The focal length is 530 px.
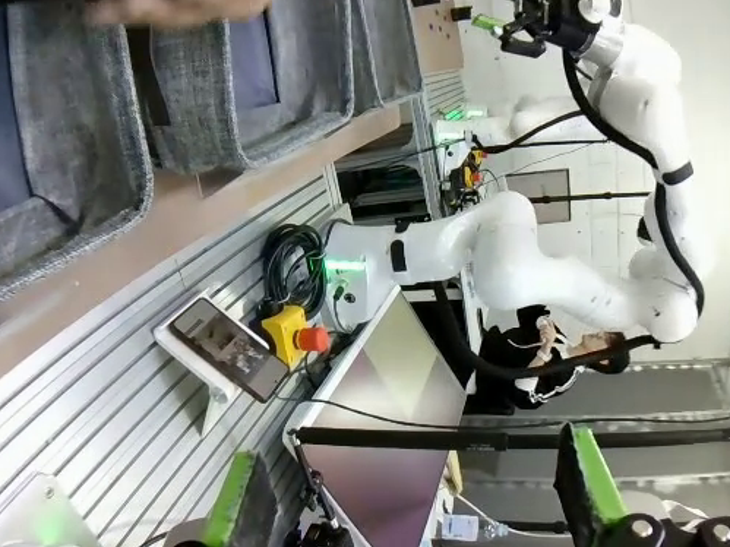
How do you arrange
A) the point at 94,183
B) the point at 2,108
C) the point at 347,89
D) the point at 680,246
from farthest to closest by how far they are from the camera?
the point at 680,246, the point at 347,89, the point at 94,183, the point at 2,108

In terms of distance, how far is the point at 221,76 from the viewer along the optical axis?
1.144 ft

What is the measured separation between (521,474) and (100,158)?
3.30m

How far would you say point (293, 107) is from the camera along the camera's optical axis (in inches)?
24.00

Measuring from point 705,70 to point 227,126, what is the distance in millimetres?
3466

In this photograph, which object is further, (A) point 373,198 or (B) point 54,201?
(A) point 373,198

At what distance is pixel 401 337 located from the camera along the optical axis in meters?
1.19

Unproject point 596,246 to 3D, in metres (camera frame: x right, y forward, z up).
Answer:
(1.639, 3.521, 0.212)

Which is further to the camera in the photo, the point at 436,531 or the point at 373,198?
the point at 373,198

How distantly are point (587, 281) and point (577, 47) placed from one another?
38.7cm

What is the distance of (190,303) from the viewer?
635 mm

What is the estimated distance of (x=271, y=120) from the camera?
1.894 feet

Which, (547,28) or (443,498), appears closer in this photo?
(547,28)

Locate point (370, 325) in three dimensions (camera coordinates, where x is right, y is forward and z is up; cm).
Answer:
(1.2, 108.3, -10.6)

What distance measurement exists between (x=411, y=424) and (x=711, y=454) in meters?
2.79

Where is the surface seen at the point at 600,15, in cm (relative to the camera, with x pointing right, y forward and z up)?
(31.1, 60.8, 35.5)

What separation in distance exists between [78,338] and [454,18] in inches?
101.86

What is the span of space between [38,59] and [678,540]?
1.319ft

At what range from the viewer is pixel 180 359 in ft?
1.93

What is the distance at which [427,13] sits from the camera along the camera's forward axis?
2.07 meters

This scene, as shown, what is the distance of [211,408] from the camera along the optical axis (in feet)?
1.99

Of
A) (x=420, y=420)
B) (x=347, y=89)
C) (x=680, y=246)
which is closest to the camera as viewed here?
(x=347, y=89)

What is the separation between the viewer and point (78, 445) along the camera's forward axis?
1.526 ft
